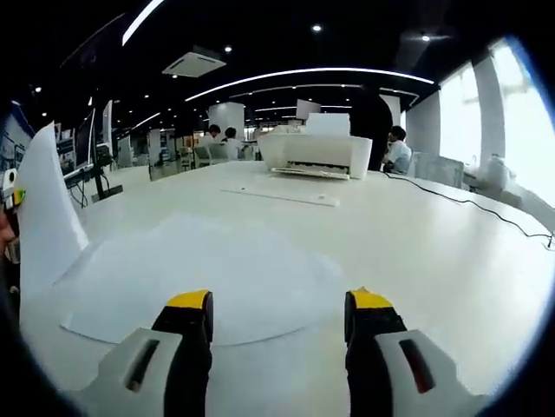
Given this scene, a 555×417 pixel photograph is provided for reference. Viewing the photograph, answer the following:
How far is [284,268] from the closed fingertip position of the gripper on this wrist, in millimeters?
50

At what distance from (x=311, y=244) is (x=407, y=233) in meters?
0.161

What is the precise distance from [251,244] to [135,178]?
2.080 metres

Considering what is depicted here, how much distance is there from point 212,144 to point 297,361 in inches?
131.52

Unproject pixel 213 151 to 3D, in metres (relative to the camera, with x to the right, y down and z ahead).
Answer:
(-1.151, -1.064, 3.001)

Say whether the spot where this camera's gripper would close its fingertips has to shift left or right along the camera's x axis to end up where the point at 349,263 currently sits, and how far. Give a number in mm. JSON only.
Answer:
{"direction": "right", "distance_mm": 64}

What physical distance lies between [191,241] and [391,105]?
19.516 feet

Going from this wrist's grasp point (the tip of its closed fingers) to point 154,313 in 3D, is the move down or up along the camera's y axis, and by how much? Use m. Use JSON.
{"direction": "down", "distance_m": 0.030}

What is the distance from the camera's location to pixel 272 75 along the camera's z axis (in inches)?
133.74

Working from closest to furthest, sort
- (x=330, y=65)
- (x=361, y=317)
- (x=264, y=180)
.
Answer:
1. (x=361, y=317)
2. (x=264, y=180)
3. (x=330, y=65)

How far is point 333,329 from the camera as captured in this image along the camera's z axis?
0.107 metres

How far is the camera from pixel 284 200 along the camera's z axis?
38.8 centimetres

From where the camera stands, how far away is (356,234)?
238 mm

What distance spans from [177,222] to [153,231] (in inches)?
1.87

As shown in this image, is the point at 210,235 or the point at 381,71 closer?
the point at 210,235

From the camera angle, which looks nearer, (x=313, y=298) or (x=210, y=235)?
(x=313, y=298)

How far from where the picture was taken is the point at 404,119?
4560mm

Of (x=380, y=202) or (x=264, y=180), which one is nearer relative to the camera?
(x=380, y=202)

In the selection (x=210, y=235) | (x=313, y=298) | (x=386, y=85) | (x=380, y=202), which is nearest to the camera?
(x=313, y=298)

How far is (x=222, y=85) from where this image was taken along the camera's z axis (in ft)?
12.367

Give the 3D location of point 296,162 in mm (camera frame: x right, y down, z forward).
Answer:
(70, -190, 701)

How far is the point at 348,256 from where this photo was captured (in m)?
0.192

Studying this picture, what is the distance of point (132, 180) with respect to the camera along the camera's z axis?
1519 mm

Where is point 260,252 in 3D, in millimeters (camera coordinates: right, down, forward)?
(-20, 47, 206)

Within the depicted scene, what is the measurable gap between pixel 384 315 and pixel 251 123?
20.862 ft

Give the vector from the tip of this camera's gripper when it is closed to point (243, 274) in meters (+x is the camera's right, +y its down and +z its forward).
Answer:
(-0.045, 0.006, 0.041)

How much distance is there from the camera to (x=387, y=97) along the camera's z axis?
152.55 inches
